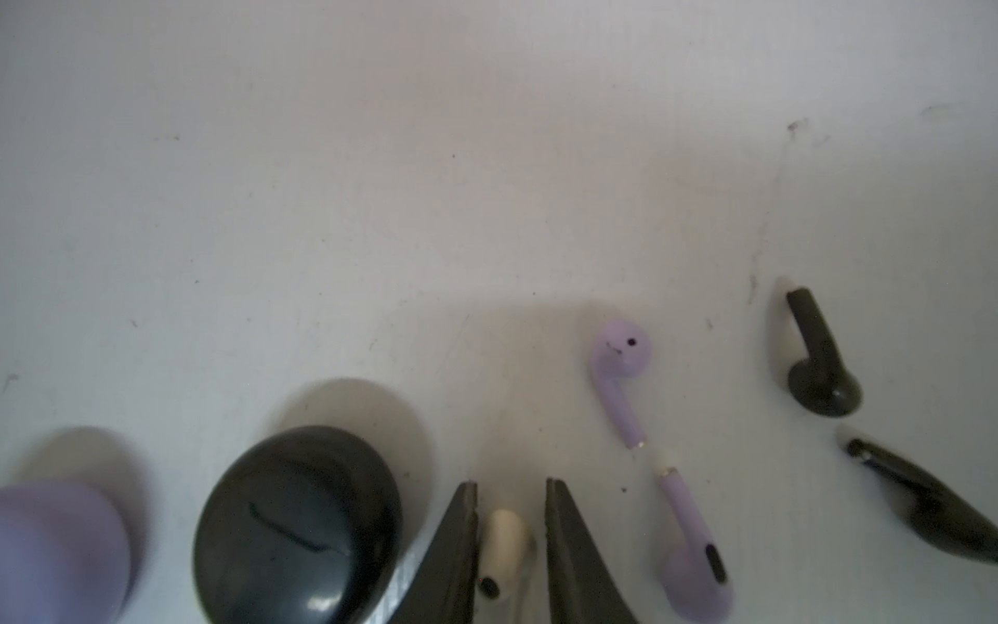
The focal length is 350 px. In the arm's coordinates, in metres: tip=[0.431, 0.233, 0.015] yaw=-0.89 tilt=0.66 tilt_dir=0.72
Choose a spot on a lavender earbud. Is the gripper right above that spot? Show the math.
Lavender earbud: pixel (621, 352)
Going straight down, the gripper lands at: (508, 497)
Offset right in the picture ≈ 0.031 m
Offset up in the picture ≈ 0.037 m
Picture right, in the arm's axes = (cos(yaw), sin(yaw)) = (cos(-0.89), sin(-0.89)) = (0.629, -0.777)
Picture up, in the arm's axes = (-sin(yaw), cos(yaw)) = (0.777, 0.629)
Move = offset right × picture right + offset up × picture up = 0.031 × (0.629, -0.777) + 0.037 × (0.777, 0.629) = (0.048, -0.001) m
Target = tip + move = (0.431, 0.233) + (0.048, -0.001) = (0.479, 0.232) m
Distance to move = √(0.048² + (-0.001)²) = 0.048 m
Lined up (within 0.02 m)? 0.048 ≥ 0.02, so no
